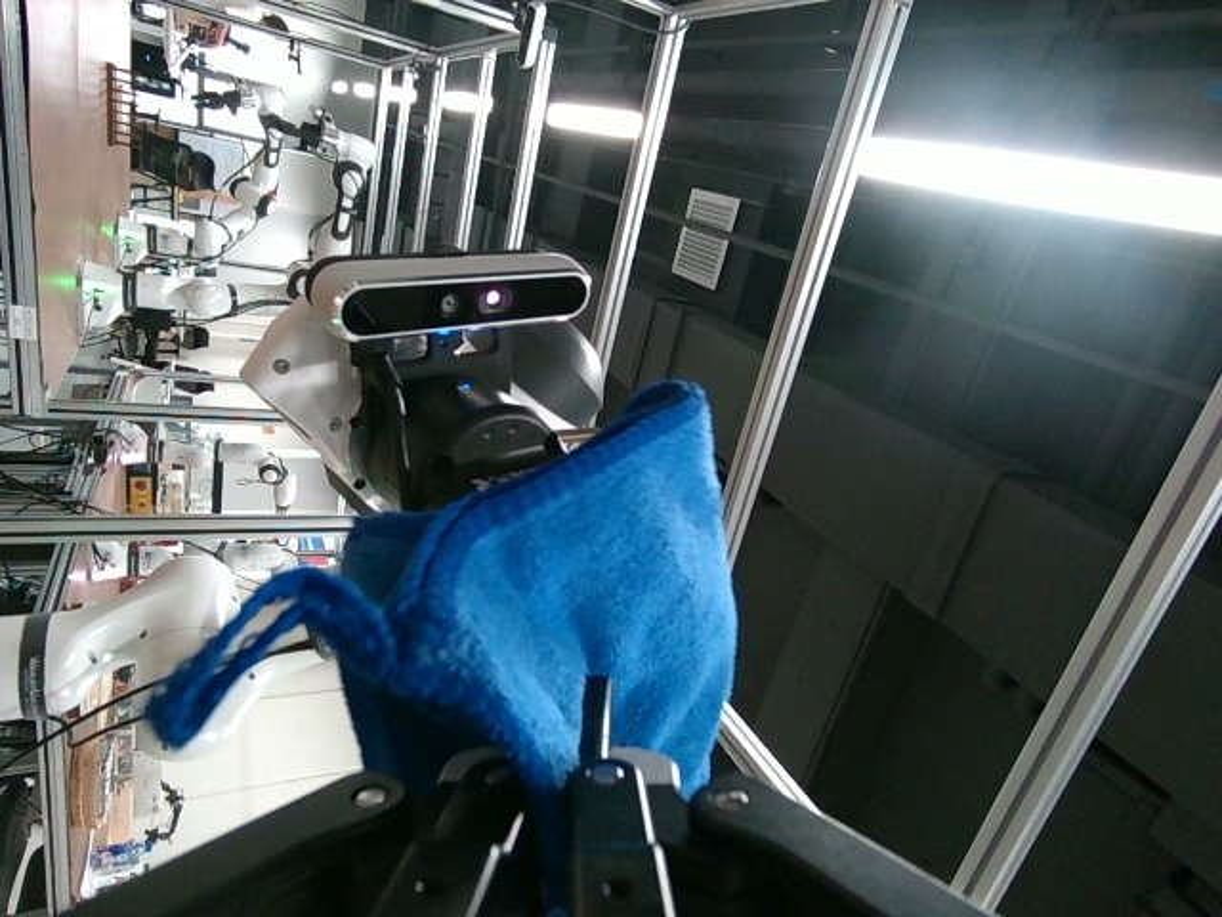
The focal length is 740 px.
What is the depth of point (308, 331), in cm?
30.6
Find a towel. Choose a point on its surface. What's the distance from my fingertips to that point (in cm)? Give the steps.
Where the fingertips would meet: pixel (570, 746), depth ≈ 16.4 cm
Towel: pixel (468, 619), depth ≈ 12.3 cm
Forward = object depth - fingertip depth = 12.3 - 16.4 = -4.1 cm
Right of the fingertips ≈ -1.4 cm
Down from the fingertips ≈ -3.7 cm
Straight-line distance = sqrt(forward^2 + right^2 + down^2) = sqrt((-4.1)^2 + (-1.4)^2 + (-3.7)^2) = 5.7 cm
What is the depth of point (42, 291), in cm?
176.1
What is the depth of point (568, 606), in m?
0.145
